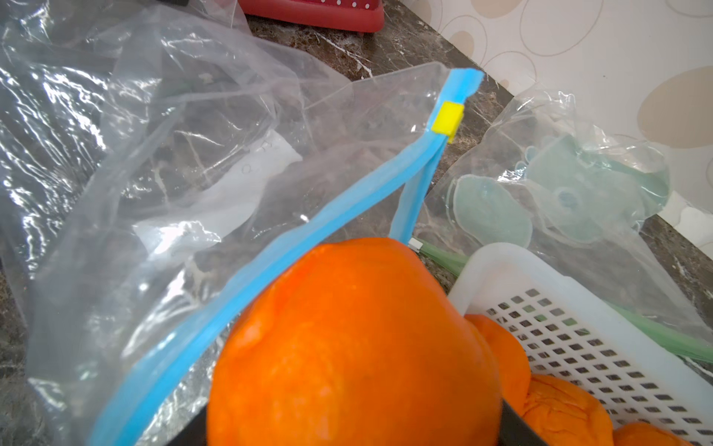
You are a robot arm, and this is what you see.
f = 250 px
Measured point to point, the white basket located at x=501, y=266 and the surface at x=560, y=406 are 10.0 cm apart.
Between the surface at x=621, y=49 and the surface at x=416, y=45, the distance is 29.9 cm.
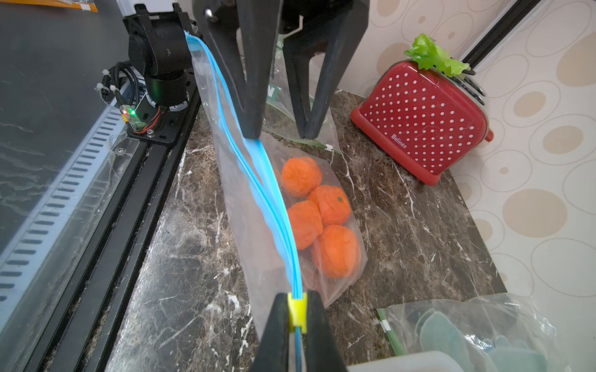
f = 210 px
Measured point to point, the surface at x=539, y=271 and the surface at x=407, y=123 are 41.6 cm apart.
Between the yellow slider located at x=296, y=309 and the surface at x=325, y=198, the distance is 25.5 cm.
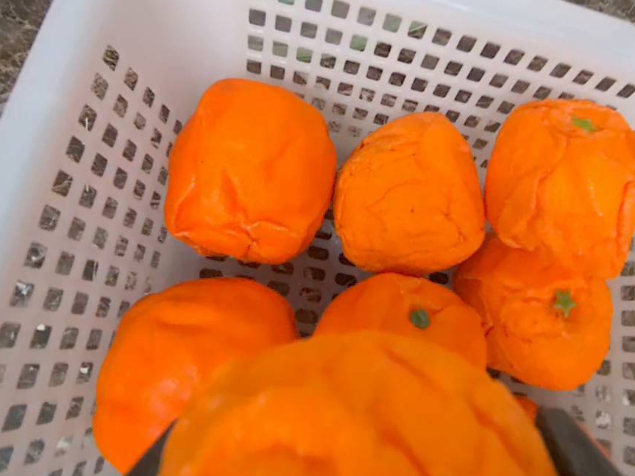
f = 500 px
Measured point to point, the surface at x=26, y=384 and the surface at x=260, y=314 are 7.1 cm apart.
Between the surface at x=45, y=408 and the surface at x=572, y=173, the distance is 19.0 cm.
